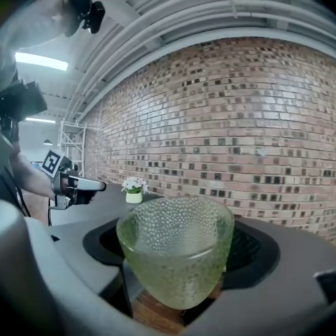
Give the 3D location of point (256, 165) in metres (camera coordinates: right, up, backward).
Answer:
(0.554, 0.011, -0.482)

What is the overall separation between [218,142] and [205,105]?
0.299 meters

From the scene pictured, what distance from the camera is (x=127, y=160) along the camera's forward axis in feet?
3.630

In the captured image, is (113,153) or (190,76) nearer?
(190,76)

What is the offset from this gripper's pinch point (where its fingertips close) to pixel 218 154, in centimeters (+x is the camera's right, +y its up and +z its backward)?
(33.5, 14.0, -50.3)

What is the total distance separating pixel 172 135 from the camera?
2.580 feet

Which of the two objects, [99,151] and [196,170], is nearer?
[196,170]

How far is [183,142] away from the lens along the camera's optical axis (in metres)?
0.739

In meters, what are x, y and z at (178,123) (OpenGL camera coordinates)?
(0.084, 0.357, -0.749)

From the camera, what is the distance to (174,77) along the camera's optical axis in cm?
74.0

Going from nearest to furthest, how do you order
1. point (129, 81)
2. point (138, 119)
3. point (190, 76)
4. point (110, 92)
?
point (190, 76) < point (138, 119) < point (129, 81) < point (110, 92)

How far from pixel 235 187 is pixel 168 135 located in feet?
2.127

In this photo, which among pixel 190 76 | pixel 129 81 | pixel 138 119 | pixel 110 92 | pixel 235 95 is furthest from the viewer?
pixel 110 92

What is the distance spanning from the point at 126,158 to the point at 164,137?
55.0cm

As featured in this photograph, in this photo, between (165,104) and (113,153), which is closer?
(165,104)

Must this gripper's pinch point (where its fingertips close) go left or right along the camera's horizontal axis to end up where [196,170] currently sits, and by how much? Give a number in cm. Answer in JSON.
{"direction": "right", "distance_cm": 20.5}

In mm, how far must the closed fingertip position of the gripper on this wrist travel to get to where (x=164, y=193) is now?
774

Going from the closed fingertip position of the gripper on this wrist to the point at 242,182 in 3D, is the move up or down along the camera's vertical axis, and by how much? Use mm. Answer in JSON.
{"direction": "down", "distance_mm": 50}

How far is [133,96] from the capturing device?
40.82 inches

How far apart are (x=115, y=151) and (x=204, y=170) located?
1.137m

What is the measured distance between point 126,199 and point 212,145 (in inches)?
29.66

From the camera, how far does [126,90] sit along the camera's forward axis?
1125mm

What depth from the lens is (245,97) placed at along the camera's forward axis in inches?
18.46

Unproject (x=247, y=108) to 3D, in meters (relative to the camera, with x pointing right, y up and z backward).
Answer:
(0.519, 0.396, -0.476)

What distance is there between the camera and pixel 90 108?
1.935 metres

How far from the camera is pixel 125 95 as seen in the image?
1.135 m

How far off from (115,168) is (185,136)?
1.015 m
